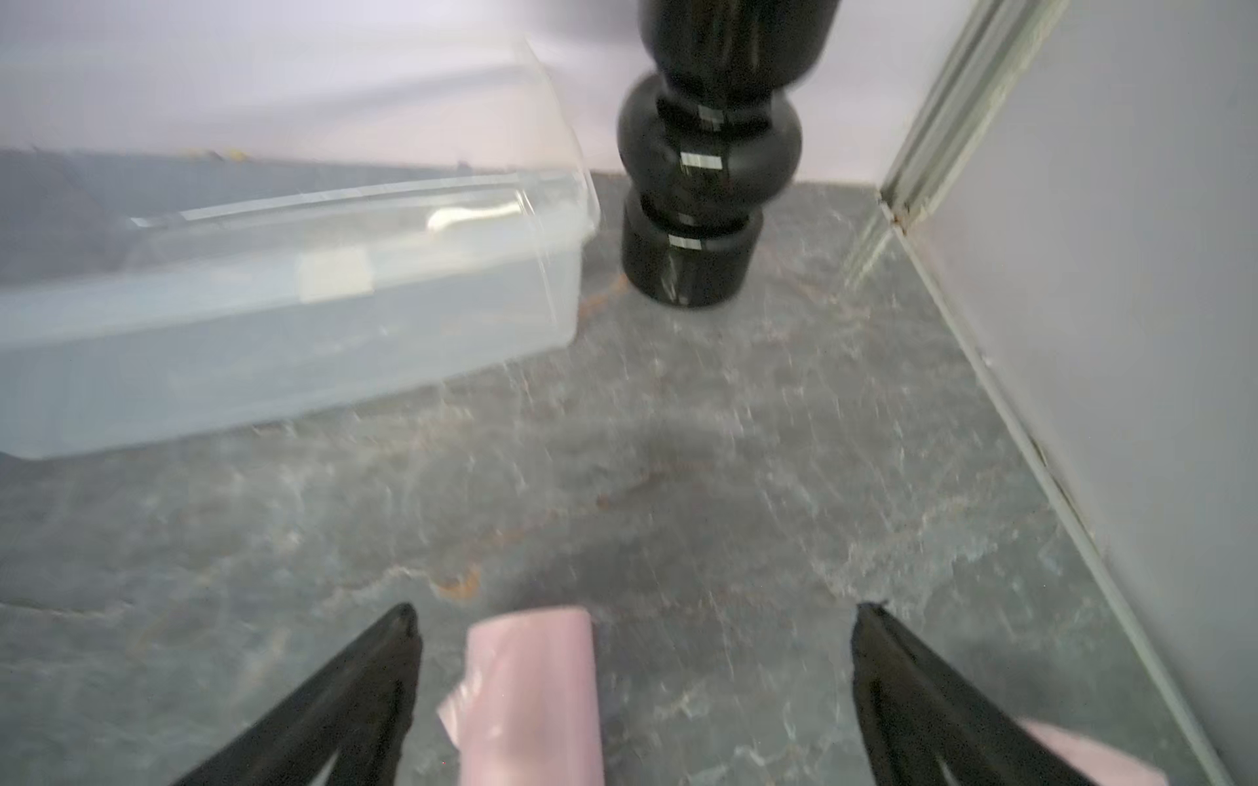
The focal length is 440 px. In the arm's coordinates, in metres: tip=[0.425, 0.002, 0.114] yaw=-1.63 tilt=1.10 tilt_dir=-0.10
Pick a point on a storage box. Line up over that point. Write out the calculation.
Storage box: at (229, 282)
Spot straight below the gripper: (612, 682)
Gap right in the picture ≈ -0.146 m
Gap up in the picture ≈ 0.106 m
Picture right, in the arm's axes = (cos(yaw), sin(yaw)) = (cos(-1.63), sin(-1.63)) = (-0.059, -0.998)
Picture up, in the arm's axes = (-sin(yaw), cos(yaw)) = (0.998, -0.059)
Move = gap right · picture right + gap up · picture up = -0.146 · (-0.059, -0.998) + 0.106 · (0.998, -0.059) = (0.114, 0.139) m
New position = tip + move = (0.425, 0.002) + (0.114, 0.139) = (0.539, 0.141) m
Distance to move = √(0.114² + 0.139²) = 0.180 m
Lined up before the move (within 0.02 m)? 0.180 ≥ 0.02, so no
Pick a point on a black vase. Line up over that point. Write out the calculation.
Black vase: at (709, 140)
Spot straight below the gripper: (612, 682)
Gap right in the picture ≈ 0.039 m
Gap up in the picture ≈ 0.207 m
Picture right, in the arm's axes = (cos(yaw), sin(yaw)) = (cos(-1.63), sin(-1.63)) = (-0.059, -0.998)
Picture up, in the arm's axes = (-sin(yaw), cos(yaw)) = (0.998, -0.059)
Move = gap right · picture right + gap up · picture up = 0.039 · (-0.059, -0.998) + 0.207 · (0.998, -0.059) = (0.204, -0.051) m
New position = tip + move = (0.425, 0.002) + (0.204, -0.051) = (0.629, -0.049) m
Distance to move = √(0.204² + (-0.051)²) = 0.210 m
Lined up before the move (within 0.02 m)? 0.210 ≥ 0.02, so no
